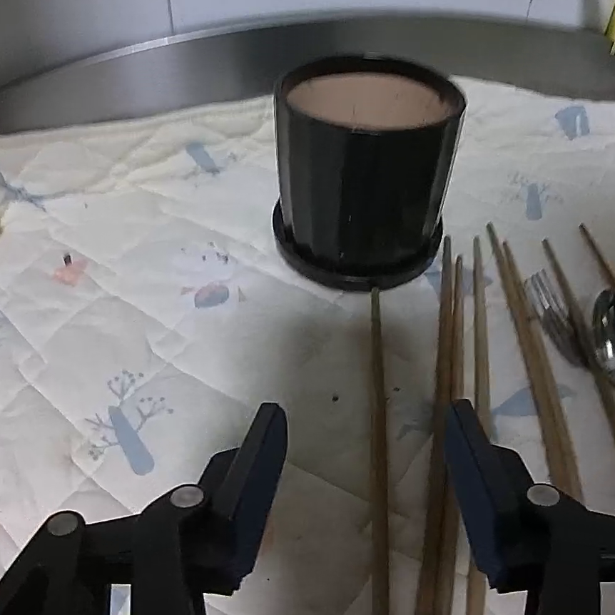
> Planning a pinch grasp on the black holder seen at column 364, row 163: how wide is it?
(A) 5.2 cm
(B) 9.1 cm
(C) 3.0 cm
(B) 9.1 cm
